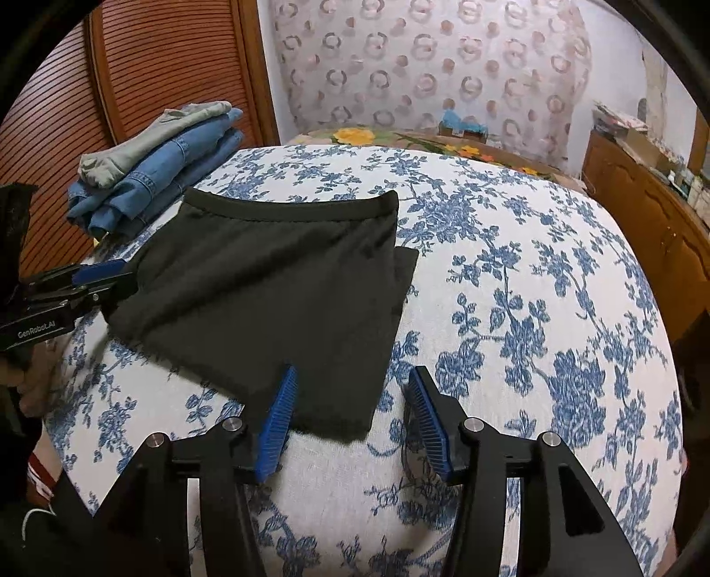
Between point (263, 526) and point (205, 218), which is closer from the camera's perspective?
point (263, 526)

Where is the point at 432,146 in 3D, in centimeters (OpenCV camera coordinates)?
(36.4, -71.1, 110.5)

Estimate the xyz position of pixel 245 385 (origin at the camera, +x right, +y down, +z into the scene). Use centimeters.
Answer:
(-5.5, 4.2, 13.4)

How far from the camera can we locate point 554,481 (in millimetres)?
48

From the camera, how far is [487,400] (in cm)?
12.2

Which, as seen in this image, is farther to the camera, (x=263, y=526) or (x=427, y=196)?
(x=427, y=196)

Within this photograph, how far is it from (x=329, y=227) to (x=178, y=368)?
0.141 m

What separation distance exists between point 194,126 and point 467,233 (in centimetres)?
37.2

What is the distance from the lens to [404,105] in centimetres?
145.0

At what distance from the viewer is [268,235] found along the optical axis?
0.639ft

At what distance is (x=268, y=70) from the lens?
1.354 metres

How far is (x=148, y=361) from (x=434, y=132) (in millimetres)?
1916

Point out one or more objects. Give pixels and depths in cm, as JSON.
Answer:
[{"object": "flowered bed", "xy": [532, 310], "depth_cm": 15.3}]

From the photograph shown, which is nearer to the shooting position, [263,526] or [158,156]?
[263,526]

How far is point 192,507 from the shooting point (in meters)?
0.095

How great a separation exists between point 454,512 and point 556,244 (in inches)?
8.59

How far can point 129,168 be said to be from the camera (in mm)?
226

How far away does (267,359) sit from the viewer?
0.467 ft
